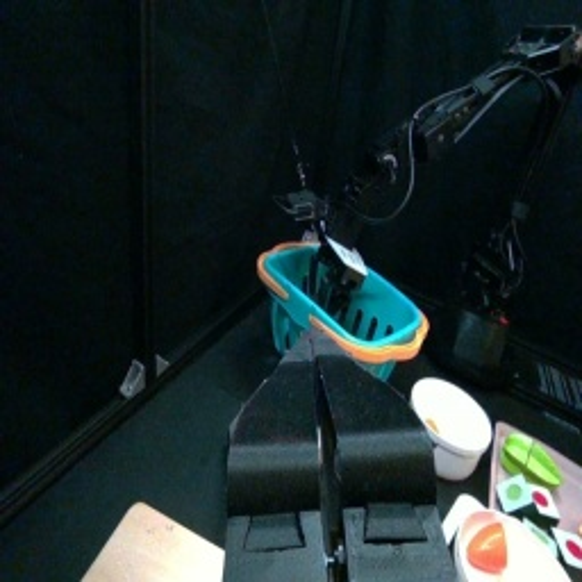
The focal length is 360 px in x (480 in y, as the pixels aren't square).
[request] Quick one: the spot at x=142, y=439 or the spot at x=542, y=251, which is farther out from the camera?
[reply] The spot at x=542, y=251.
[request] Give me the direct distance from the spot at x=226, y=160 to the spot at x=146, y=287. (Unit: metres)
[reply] 0.227 m.
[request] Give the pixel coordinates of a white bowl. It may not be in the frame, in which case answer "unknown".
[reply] x=451, y=421
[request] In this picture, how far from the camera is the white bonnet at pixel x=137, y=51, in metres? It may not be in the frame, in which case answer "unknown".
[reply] unknown
